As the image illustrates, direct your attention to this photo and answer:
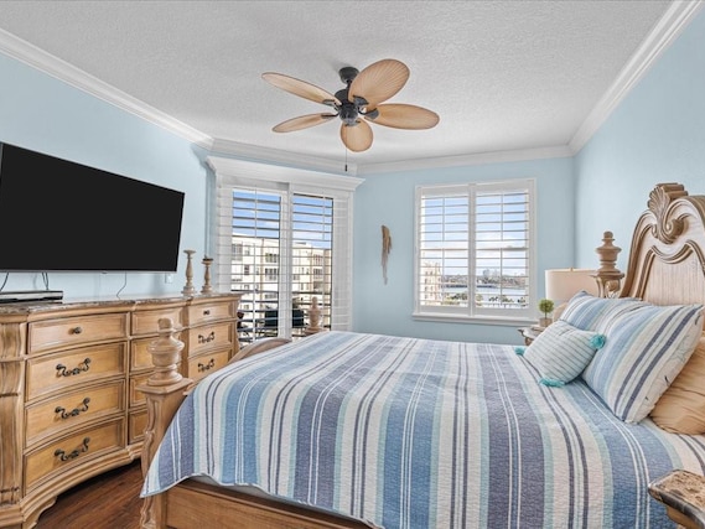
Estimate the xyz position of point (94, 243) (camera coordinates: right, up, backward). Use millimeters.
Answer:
(-1789, 146, -2646)

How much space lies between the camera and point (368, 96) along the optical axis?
2175 mm

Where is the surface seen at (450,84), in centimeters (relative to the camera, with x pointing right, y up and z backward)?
(71, 130, -273)

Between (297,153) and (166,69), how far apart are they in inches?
75.0

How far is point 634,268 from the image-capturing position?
2.14 meters

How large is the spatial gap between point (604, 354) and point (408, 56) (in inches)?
78.9

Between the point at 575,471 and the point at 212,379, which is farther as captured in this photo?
the point at 212,379

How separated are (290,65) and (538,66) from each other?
1637 millimetres

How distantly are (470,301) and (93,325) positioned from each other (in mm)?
3617

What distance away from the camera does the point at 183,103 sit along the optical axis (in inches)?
124

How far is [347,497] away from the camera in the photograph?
125cm

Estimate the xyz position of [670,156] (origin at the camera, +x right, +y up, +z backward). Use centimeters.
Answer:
(175, 59, -206)

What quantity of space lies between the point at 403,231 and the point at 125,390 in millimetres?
3316

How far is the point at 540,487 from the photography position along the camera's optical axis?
1.08 metres

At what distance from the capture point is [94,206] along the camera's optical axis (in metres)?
2.63

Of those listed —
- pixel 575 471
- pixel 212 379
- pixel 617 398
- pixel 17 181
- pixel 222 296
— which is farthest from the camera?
pixel 222 296

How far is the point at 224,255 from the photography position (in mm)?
4184

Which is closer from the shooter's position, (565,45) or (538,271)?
(565,45)

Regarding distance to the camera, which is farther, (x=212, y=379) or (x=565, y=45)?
(x=565, y=45)

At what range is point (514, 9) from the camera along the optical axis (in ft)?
6.38

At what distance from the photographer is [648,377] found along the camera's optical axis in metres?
1.24

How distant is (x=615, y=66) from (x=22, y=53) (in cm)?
376

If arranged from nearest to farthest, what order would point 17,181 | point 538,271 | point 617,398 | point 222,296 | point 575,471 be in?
point 575,471 < point 617,398 < point 17,181 < point 222,296 < point 538,271
